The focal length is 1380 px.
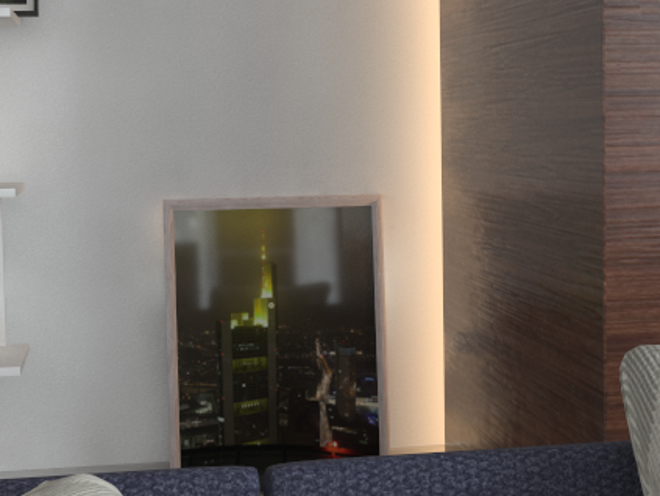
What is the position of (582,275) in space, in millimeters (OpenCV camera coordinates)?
(400, 43, 2170)

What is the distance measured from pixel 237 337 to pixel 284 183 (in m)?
0.37

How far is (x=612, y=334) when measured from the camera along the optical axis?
2.09m

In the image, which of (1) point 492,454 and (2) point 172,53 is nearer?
(1) point 492,454

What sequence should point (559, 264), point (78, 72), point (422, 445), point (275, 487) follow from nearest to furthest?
1. point (275, 487)
2. point (559, 264)
3. point (78, 72)
4. point (422, 445)

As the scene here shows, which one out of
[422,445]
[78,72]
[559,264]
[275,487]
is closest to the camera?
[275,487]

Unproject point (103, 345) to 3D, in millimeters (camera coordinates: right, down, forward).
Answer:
(-507, 218, 3130)

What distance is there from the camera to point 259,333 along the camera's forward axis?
3146 mm

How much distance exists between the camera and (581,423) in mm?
2204

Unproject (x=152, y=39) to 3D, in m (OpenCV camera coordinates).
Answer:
(-0.40, -0.47, 3.08)

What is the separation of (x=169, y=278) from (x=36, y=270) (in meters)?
0.29

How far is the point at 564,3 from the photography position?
87.0 inches

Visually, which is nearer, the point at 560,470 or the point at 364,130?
the point at 560,470

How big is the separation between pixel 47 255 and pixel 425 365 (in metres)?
0.90

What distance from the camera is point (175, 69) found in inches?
122

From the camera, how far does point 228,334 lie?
10.3ft

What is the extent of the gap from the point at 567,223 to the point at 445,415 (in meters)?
0.99

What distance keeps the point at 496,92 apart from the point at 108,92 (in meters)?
0.94

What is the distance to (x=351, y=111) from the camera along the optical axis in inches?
125

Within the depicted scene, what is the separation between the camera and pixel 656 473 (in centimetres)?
99

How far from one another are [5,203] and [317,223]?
0.70 metres

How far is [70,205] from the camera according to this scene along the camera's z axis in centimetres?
309

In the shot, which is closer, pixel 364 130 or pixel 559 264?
pixel 559 264
